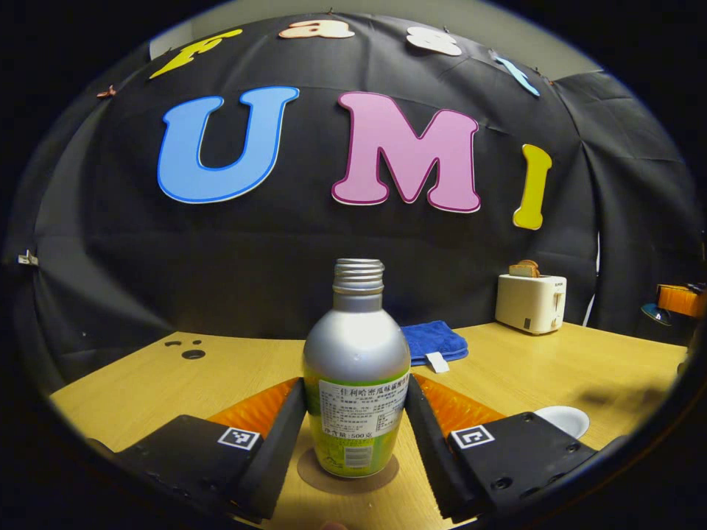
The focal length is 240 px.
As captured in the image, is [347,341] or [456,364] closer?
[347,341]

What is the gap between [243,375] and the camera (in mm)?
309

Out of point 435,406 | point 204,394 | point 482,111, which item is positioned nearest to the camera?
point 435,406

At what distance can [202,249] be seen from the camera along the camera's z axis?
403 millimetres

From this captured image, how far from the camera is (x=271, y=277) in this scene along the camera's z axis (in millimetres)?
434

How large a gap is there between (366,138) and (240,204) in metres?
0.284

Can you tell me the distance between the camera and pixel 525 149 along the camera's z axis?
1.546 feet

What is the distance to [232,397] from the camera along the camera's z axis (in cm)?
24.0

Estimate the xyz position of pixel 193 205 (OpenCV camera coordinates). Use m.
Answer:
(-0.321, -0.138, 0.379)

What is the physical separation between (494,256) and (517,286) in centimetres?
10.9

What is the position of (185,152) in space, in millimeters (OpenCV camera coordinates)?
(-360, -275, 353)

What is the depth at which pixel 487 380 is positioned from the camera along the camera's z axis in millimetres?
274

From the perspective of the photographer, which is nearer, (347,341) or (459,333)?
(347,341)

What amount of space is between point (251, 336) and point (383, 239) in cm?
36.3

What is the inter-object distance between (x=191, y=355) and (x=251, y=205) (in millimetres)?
349

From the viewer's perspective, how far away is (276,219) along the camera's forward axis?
1.355 feet

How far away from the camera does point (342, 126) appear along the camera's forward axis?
0.398 m

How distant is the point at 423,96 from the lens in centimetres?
41.1

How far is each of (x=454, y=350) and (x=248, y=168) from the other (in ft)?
1.770

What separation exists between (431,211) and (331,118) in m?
0.302

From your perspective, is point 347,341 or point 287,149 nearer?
point 347,341

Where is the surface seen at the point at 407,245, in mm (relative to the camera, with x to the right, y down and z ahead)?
(109, -45, 466)

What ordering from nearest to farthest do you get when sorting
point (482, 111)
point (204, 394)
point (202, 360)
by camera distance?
point (204, 394)
point (202, 360)
point (482, 111)
